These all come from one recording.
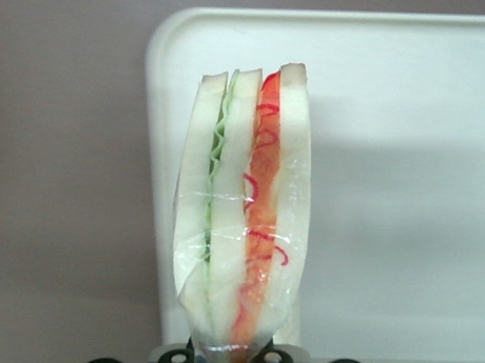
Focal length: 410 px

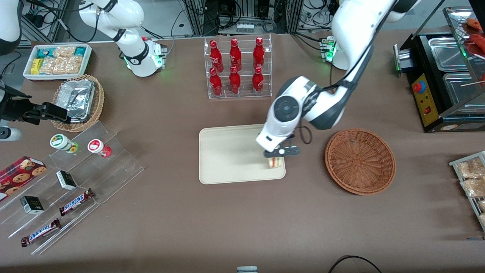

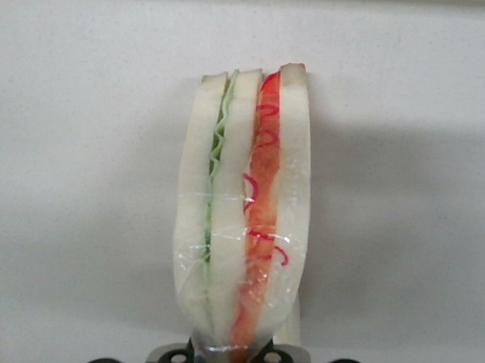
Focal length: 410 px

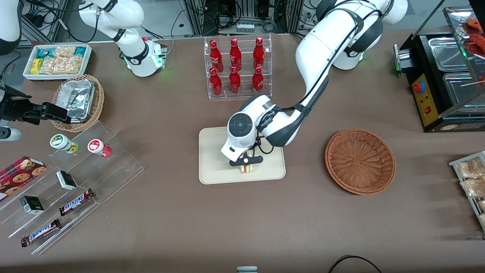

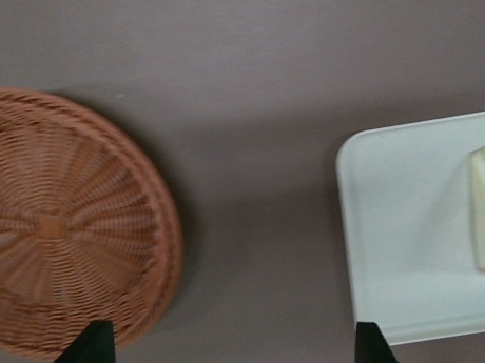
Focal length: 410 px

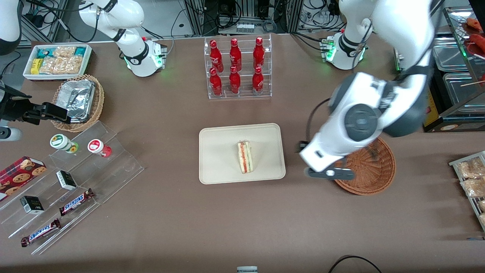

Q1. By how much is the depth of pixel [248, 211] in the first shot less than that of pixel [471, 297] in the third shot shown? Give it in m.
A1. 0.089 m

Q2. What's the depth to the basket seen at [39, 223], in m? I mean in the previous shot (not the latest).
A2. approximately 0.459 m

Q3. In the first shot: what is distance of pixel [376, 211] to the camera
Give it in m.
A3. approximately 0.276 m

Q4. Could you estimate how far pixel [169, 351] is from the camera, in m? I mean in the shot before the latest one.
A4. approximately 0.509 m

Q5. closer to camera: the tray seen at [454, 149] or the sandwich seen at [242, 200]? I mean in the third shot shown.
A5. the sandwich

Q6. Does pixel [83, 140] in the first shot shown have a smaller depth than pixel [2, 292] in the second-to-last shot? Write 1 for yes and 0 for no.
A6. 1

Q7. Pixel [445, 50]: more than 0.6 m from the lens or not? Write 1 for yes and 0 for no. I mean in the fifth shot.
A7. 0

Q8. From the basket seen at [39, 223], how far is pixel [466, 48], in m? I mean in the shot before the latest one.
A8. approximately 0.481 m

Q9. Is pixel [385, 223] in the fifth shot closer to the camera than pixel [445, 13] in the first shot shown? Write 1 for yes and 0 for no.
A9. 0

